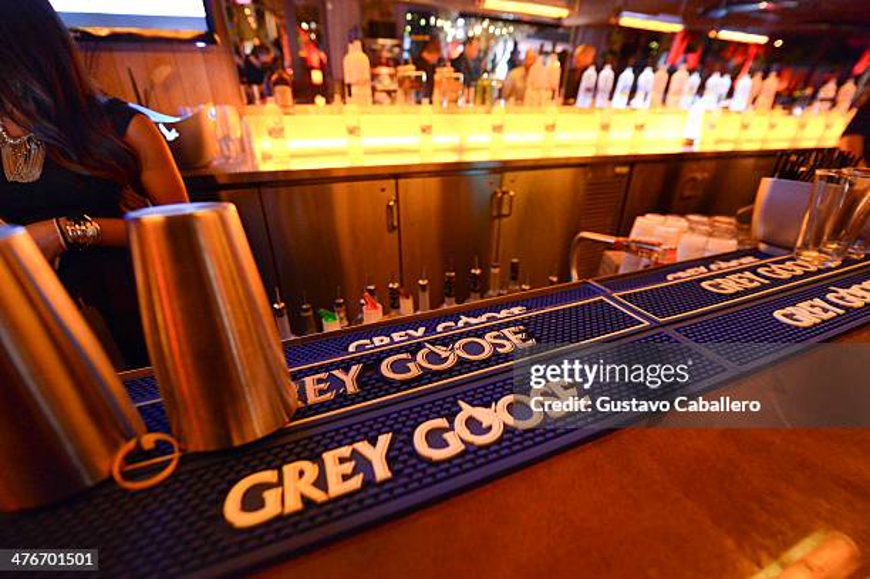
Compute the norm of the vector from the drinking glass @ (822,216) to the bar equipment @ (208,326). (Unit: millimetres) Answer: Approximately 850 millimetres.
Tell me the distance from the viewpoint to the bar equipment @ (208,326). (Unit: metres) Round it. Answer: Approximately 0.35 metres.
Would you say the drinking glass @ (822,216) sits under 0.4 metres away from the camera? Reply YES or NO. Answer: NO.
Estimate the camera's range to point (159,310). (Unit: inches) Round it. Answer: Approximately 14 inches.
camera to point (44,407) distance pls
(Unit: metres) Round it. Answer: Approximately 0.34 metres.
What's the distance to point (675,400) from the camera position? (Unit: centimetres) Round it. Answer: Approximately 45 centimetres.
